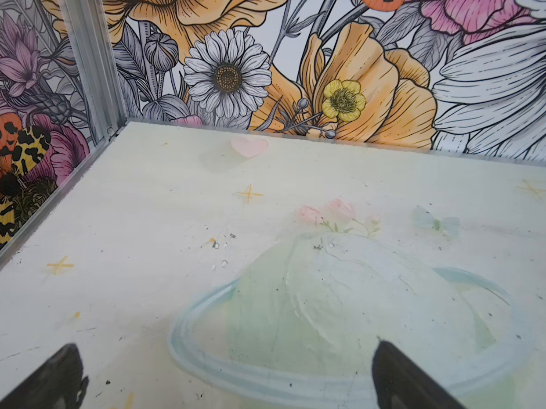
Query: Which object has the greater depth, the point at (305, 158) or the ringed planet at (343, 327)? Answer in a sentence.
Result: That's the point at (305, 158).
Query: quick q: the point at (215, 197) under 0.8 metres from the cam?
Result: yes
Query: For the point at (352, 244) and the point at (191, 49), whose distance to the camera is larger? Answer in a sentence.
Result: The point at (191, 49) is the more distant one.
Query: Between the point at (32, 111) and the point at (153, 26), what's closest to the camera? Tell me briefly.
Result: The point at (32, 111), by the look of it.
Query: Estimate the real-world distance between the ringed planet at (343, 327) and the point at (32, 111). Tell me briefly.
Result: Best guess: 0.395 metres.
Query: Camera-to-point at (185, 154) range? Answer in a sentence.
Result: It's 0.376 metres away.
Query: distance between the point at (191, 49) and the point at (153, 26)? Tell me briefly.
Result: Somewhere around 0.058 metres.
